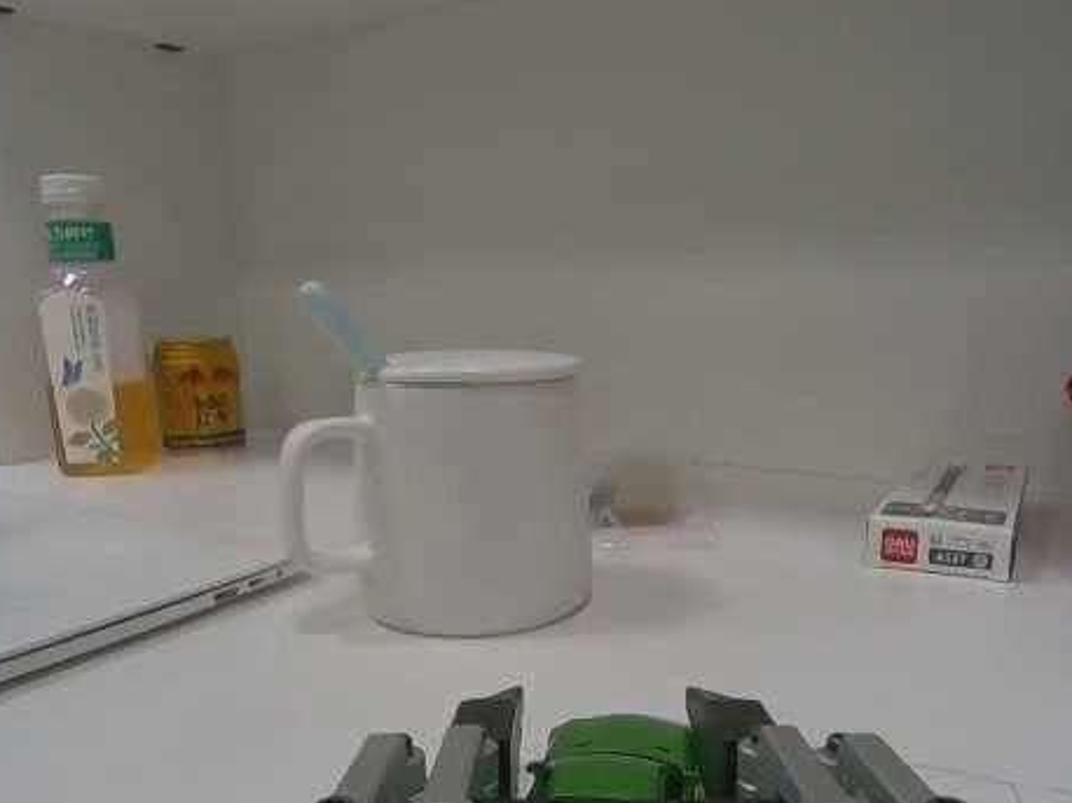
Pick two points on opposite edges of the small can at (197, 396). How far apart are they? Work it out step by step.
Real size: about 8.7 cm
Opposite edges: (193, 337), (202, 447)
Size in the image = sqrt((202 - 193)^2 + (447 - 337)^2) = 110 px
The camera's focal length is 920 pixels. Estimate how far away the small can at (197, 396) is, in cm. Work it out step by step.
Distance = focal length * real size / size in the image = 920 * 8.7 / 110 = 72.8 cm
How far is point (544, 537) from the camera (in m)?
0.344
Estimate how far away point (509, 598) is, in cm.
33.9
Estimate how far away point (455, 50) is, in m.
0.690
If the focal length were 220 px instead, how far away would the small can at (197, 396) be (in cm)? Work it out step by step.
Distance = focal length * real size / size in the image = 220 * 8.7 / 110 = 17.4 cm
